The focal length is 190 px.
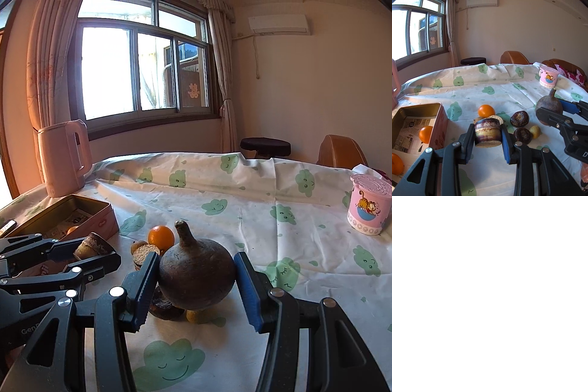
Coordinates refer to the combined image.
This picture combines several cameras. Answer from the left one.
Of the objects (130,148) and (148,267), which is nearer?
(148,267)

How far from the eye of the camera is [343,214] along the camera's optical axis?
27.7 centimetres

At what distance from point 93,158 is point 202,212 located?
46.09 inches

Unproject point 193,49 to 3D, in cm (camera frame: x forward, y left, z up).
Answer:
(176.3, 3.3, 181.3)

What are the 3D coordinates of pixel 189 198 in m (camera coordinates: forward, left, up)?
(0.371, 0.012, -0.006)

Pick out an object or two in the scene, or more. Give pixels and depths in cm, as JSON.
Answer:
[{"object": "stem", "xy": [185, 235], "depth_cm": 10.0}]

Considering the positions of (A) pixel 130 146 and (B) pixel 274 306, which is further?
(A) pixel 130 146

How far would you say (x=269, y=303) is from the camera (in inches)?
2.56

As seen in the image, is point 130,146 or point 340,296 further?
point 130,146

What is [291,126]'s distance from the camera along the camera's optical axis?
2011mm

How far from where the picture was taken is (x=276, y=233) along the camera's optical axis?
9.75 inches

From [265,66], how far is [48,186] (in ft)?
8.478

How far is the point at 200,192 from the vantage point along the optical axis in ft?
1.259

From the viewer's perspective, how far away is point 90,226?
0.230m

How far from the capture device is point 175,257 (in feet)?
0.325

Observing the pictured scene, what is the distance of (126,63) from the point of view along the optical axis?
3.990ft

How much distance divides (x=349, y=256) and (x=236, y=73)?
264.2cm

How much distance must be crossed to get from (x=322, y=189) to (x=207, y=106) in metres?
2.132
